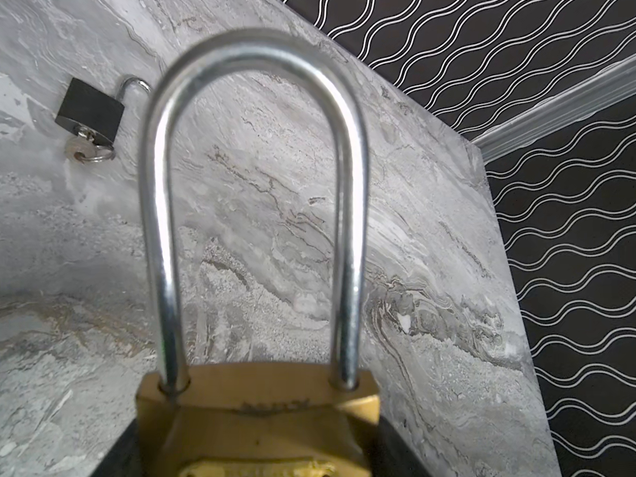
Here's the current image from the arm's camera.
### Say the depth of the spot at <194, 307>. Use centimeters.
21.0 centimetres.

### The spot at <76, 250> vs the spot at <471, 377>: is the first one nearer the camera? Return a boolean.
True

### Judge whether the spot at <428, 171> lies more than 30 centimetres away from the camera. Return a boolean.
True

### How far is the spot at <218, 274> to the spot at <428, 171>? Use centimeters.
36.4 centimetres.

### Do you think the spot at <218, 274> or the spot at <476, 55> is closer to the camera?
The spot at <218, 274>.

